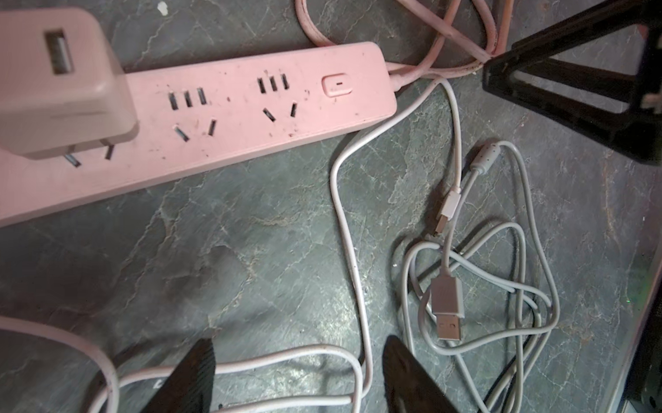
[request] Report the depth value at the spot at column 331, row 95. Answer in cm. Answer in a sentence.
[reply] The spot at column 331, row 95 lies at roughly 15.6 cm from the camera.
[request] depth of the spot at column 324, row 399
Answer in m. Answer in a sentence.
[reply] The spot at column 324, row 399 sits 0.165 m from the camera.
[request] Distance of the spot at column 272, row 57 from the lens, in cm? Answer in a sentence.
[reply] The distance from the camera to the spot at column 272, row 57 is 14.2 cm.
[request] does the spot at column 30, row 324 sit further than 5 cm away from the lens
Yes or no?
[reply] yes
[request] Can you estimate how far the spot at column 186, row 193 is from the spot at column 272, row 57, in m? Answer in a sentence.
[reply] distance from the spot at column 272, row 57 to the spot at column 186, row 193 is roughly 0.079 m
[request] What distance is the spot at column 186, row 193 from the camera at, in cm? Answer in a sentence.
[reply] Along the camera's viewing axis, the spot at column 186, row 193 is 14.6 cm out.
